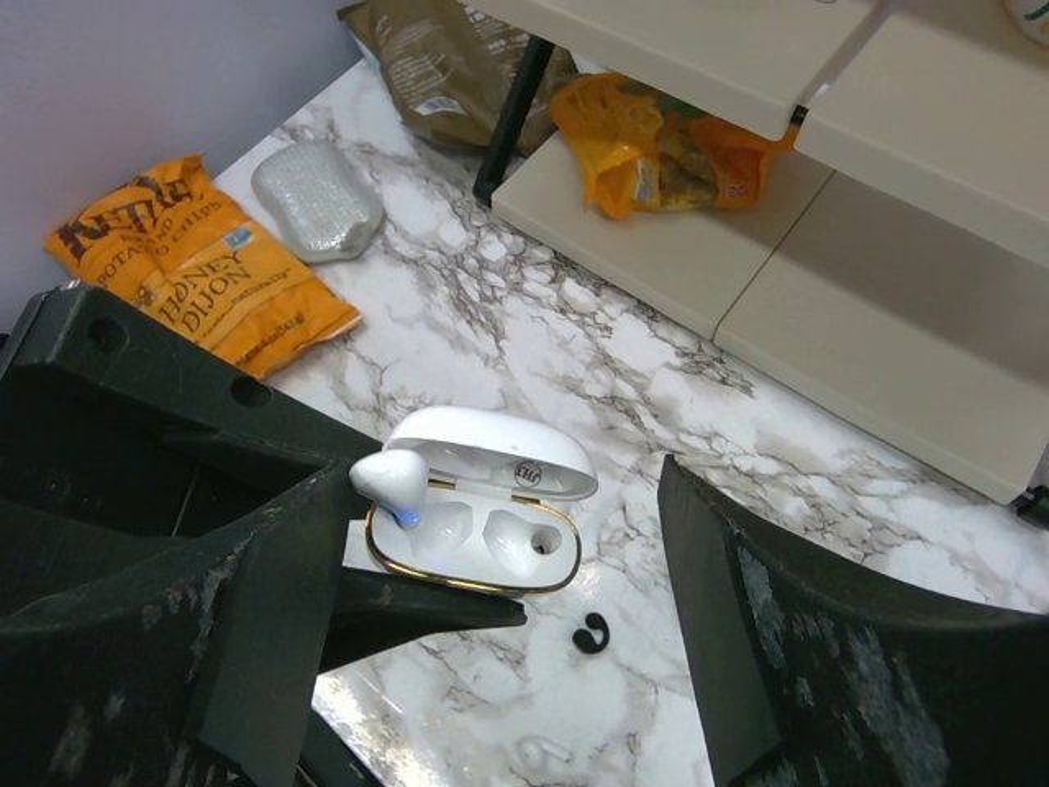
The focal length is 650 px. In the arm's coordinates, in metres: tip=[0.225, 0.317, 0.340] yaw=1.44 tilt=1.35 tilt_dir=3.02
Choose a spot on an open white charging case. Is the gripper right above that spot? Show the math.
Open white charging case: at (492, 528)
Spot straight below the gripper: (509, 500)
Gap right in the image ≈ -0.004 m
Gap up in the image ≈ -0.007 m
Image right, in the arm's axes = (cos(yaw), sin(yaw)) = (cos(1.44), sin(1.44)) = (0.130, 0.991)
Image up, in the arm's axes = (-sin(yaw), cos(yaw)) = (-0.991, 0.130)
Move = gap right * image right + gap up * image up = -0.004 * (0.130, 0.991) + (-0.007) * (-0.991, 0.130) = (0.006, -0.005) m
New position = tip + move = (0.225, 0.317) + (0.006, -0.005) = (0.231, 0.312) m
Distance to move = sqrt(0.006^2 + (-0.005)^2) = 0.008 m
Lined up (within 0.02 m)? 0.008 < 0.02, so yes
